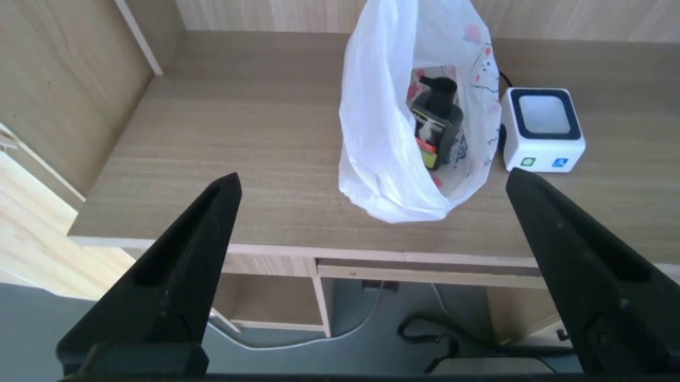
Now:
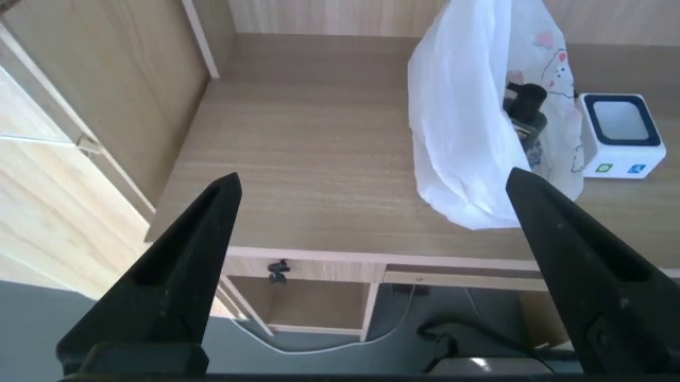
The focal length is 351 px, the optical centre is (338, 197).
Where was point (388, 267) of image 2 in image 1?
[317, 261]
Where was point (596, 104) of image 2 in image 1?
[522, 98]
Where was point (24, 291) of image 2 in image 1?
out of view
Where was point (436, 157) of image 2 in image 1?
[352, 151]
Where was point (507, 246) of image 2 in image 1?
[428, 240]
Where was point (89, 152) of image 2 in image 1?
[5, 146]
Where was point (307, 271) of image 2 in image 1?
[241, 265]
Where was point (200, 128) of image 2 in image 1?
[137, 125]
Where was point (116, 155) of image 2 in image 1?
[38, 150]
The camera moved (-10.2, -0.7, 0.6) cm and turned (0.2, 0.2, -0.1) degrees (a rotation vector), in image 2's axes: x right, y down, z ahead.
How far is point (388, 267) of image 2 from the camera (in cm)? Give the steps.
Match in image 1: (317, 261)
Lens distortion: small
With the camera's turn undone = (317, 261) rotated by (-0.2, -0.2, 0.1) degrees = (316, 262)
Disparity in x = 316 − 388 = -72 px
Pixels from centre = 316 − 338 = -22 px
Depth = (focal length × move right − pixels from centre × move ahead) / disparity = (351 × (-10.2) − (-22) × 0.6) / (-72) = (-3580.2 − (-13.2)) / (-72) = -3567 / (-72) = 49.5 cm
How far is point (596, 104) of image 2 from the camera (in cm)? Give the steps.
Match in image 1: (522, 98)
Lens distortion: small
With the camera's turn undone = (522, 98) rotated by (-0.2, -0.2, 0.1) degrees = (520, 100)
Disparity in x = 520 − 596 = -76 px
Pixels from centre = 520 − 338 = 182 px
Depth = (focal length × move right − pixels from centre × move ahead) / disparity = (351 × (-10.2) − 182 × 0.6) / (-76) = (-3580.2 − 109.2) / (-76) = -3689.4 / (-76) = 48.5 cm
